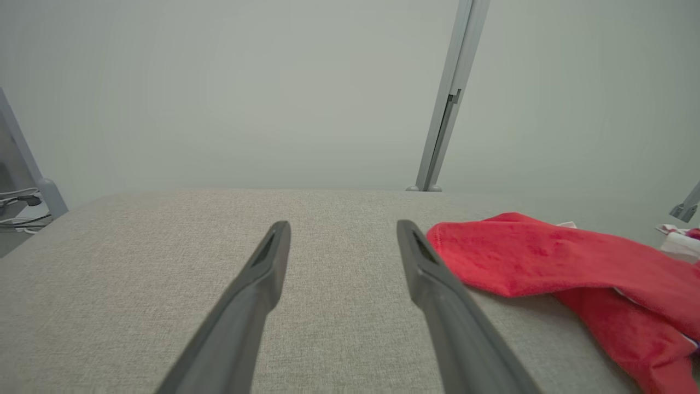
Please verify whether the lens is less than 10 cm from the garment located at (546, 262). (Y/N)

N.

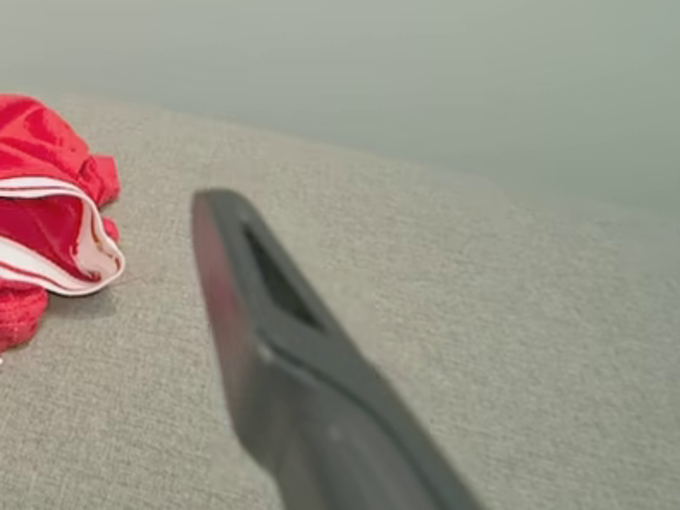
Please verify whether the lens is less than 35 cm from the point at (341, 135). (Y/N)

N.

